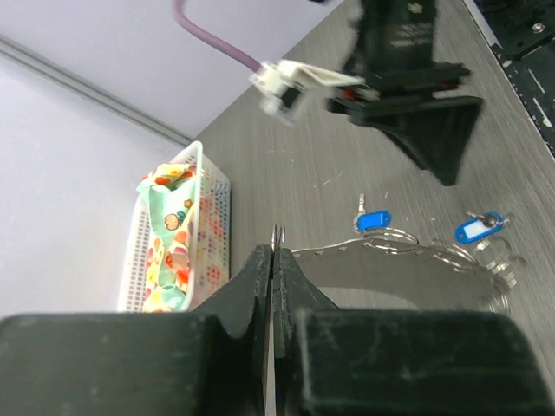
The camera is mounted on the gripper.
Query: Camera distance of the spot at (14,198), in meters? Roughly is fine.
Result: 0.70m
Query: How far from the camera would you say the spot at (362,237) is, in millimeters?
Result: 496mm
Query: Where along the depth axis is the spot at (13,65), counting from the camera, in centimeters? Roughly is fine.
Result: 81cm
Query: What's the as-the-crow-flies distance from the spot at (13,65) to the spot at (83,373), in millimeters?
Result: 1010mm
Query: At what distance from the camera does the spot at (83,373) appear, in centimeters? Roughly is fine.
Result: 3cm
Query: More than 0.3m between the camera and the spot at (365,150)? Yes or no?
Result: Yes
